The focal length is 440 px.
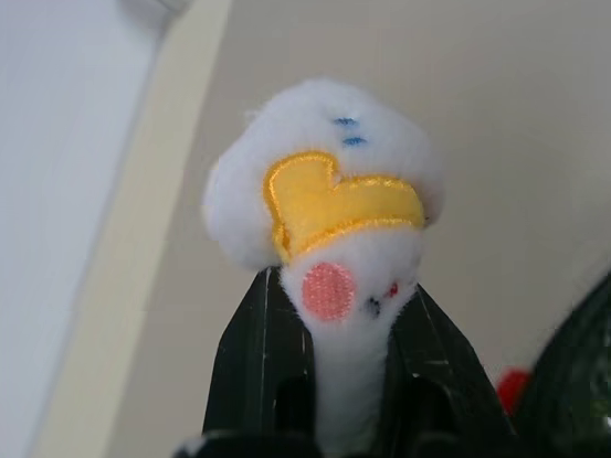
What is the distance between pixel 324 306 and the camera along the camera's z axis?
64 millimetres

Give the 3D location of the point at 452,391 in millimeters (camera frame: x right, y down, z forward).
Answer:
(19, 22, 58)

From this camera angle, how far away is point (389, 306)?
2.59 inches

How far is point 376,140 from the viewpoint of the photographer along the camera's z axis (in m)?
0.077

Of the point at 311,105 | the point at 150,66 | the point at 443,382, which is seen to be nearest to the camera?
the point at 443,382

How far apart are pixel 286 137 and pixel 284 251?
0.069 feet

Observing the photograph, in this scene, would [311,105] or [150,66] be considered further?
[150,66]

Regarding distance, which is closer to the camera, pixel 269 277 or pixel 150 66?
pixel 269 277

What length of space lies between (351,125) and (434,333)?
1.51 inches

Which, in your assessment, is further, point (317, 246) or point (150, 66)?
point (150, 66)

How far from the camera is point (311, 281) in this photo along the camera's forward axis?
6.4 cm

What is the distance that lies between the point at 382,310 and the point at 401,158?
27 millimetres

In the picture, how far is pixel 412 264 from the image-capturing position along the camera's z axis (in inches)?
2.72

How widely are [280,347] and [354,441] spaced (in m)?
0.021

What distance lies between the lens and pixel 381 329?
6.5 centimetres

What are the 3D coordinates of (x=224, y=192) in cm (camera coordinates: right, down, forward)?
(-1.5, -0.7, 7.9)

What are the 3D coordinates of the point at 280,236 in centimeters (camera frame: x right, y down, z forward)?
(-0.4, 0.1, 7.2)

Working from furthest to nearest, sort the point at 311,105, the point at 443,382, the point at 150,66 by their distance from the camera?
the point at 150,66
the point at 311,105
the point at 443,382

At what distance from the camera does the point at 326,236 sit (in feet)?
0.213

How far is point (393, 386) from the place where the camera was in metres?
0.063

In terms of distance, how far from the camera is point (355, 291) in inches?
2.47

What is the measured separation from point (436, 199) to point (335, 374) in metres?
0.037
